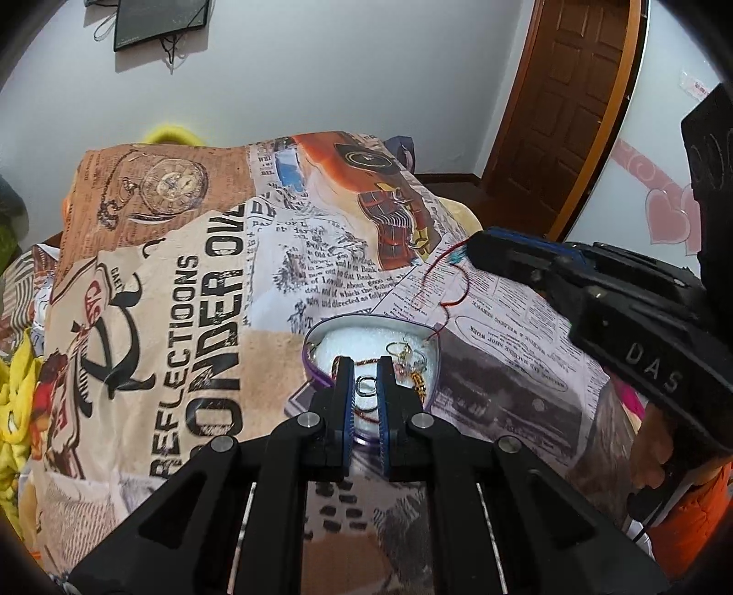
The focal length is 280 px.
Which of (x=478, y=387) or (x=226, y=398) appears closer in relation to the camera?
(x=226, y=398)

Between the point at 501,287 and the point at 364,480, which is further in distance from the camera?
the point at 501,287

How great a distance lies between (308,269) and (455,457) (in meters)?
0.226

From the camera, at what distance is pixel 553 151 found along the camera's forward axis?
1337 mm

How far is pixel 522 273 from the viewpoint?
0.102 m

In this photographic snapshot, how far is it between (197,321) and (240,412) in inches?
3.58

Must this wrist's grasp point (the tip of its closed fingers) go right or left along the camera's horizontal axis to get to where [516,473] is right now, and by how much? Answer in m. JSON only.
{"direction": "right", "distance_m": 0.038}

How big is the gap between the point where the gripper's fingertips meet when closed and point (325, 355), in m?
0.070

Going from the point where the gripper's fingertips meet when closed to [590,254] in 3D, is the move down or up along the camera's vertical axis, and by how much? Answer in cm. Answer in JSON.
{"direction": "up", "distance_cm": 5.4}

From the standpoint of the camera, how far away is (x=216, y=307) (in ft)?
0.717

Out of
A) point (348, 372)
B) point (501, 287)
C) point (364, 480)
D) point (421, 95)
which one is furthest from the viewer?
point (421, 95)

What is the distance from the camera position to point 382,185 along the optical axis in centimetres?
52.6

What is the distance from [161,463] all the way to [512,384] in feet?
0.895

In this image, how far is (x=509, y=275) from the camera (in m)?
0.108

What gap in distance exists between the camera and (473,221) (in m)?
0.509

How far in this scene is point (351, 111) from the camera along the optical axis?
1227mm

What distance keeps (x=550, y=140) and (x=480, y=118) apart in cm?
54.5

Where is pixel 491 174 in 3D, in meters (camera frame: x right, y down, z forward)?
(0.948, -0.922, 1.864)

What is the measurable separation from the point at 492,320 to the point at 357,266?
0.494 ft

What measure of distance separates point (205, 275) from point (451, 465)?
0.254 metres

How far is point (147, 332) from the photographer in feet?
0.587

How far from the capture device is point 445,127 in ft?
5.148

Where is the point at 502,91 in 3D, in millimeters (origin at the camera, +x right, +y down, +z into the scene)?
(973, -1462, 1452)

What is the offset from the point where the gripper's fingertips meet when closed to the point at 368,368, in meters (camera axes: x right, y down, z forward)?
(0.001, 0.017, 0.063)

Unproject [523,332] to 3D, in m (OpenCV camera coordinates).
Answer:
(0.160, 0.039, 0.256)

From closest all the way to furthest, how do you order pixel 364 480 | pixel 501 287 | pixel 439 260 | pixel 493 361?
1. pixel 364 480
2. pixel 493 361
3. pixel 501 287
4. pixel 439 260

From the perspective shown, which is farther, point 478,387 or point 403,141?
point 403,141
